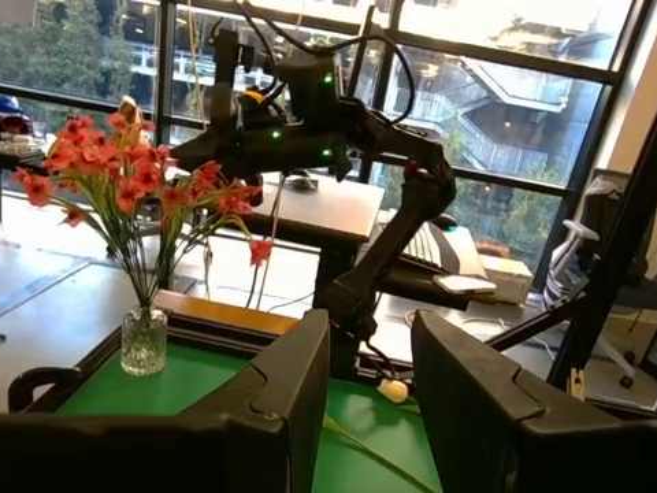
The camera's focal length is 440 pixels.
Operator: Report the depth value at the spot at column 41, row 54.
A: 3.18 m
B: 2.03 m
Robot: A: 3.18 m
Operator: What distance separates the spot at column 570, row 41 from the camera?
A: 3.17 m
B: 5.36 m
Robot: A: 3.17 m
Operator: Where along the depth axis is the spot at column 398, row 284, counting from the camera?
A: 1.05 m
B: 1.51 m
C: 2.18 m
D: 3.14 m
Robot: A: 1.05 m
Operator: What's farther from the viewpoint: the spot at column 460, row 245 or the spot at column 166, row 58?
A: the spot at column 460, row 245
B: the spot at column 166, row 58
Robot: B: the spot at column 166, row 58
Operator: Tell me which of the spot at column 590, row 221 and the spot at column 174, row 99 is more distant from the lens.
A: the spot at column 174, row 99
B: the spot at column 590, row 221
Robot: A: the spot at column 174, row 99
Operator: how far apart the spot at column 174, row 99 and the spot at column 570, row 41
A: 4.18 m
B: 2.92 m
Robot: B: 2.92 m
